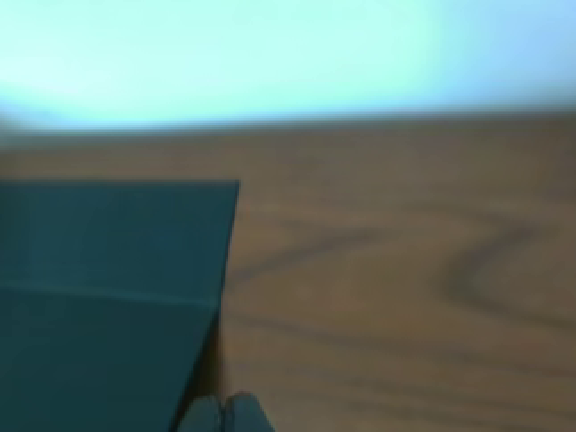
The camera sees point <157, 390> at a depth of 283 millimetres.
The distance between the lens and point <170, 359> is 297 millimetres.
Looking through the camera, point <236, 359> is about 308 millimetres away.
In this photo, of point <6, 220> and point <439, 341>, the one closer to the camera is point <439, 341>.
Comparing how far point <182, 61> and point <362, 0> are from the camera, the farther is point <182, 61>.
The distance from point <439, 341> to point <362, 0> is 166 millimetres.
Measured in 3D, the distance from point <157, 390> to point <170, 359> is 19 millimetres.
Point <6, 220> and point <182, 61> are 171 millimetres apart.
